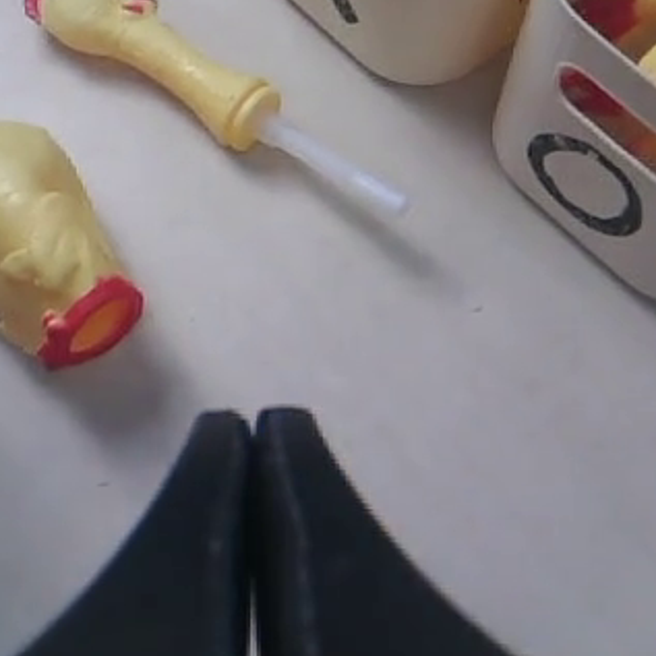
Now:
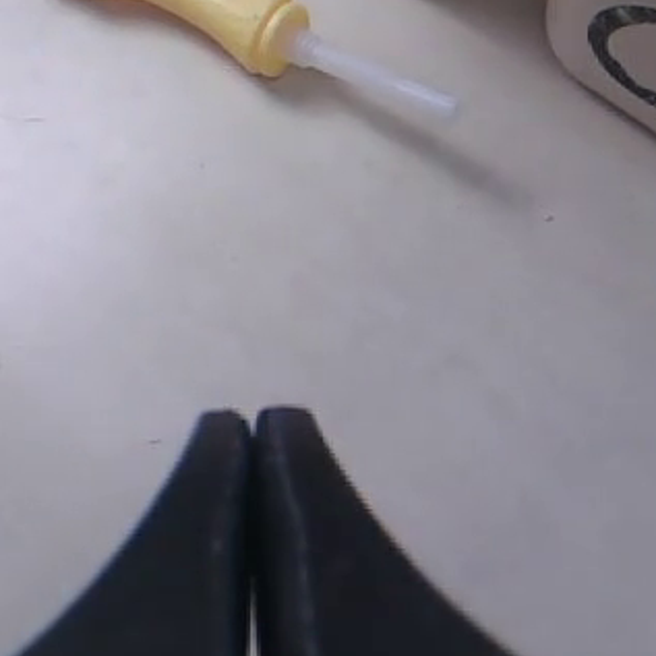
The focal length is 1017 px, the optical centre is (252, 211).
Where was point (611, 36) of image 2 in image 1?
[547, 155]
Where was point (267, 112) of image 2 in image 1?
[234, 184]
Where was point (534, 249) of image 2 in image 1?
[461, 338]
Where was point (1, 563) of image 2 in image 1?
out of view
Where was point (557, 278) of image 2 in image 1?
[478, 367]
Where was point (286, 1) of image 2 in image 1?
[262, 85]
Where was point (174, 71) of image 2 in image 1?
[152, 134]
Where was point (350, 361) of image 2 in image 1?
hidden
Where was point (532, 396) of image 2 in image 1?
[445, 474]
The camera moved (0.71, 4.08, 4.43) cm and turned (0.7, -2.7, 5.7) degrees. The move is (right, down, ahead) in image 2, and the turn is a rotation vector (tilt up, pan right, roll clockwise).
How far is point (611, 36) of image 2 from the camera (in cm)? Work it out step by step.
Match in image 1: (547, 155)
Lens distortion: small
Corrected for the turn = (547, 155) rotated by (-0.7, 2.7, -5.7) degrees = (593, 135)
Disparity in y = 135 − 36 = 99 px
Pixels from centre = 135 − 211 = -76 px
Depth = (focal length × move down − pixels from centre × move ahead) ÷ disparity = (1017 × 4.08 − (-76) × 4.43) ÷ 99 = (4149.36 − (-336.68)) ÷ 99 = 4486.04 ÷ 99 = 45.3 cm
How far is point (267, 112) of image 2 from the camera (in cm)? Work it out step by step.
Match in image 1: (234, 184)
Lens distortion: small
Corrected for the turn = (234, 184) rotated by (-0.7, 2.7, -5.7) degrees = (280, 196)
Disparity in y = 196 − 112 = 84 px
Pixels from centre = 196 − 211 = -15 px
Depth = (focal length × move down − pixels from centre × move ahead) ÷ disparity = (1017 × 4.08 − (-15) × 4.43) ÷ 84 = (4149.36 − (-66.45)) ÷ 84 = 4215.81 ÷ 84 = 50.2 cm
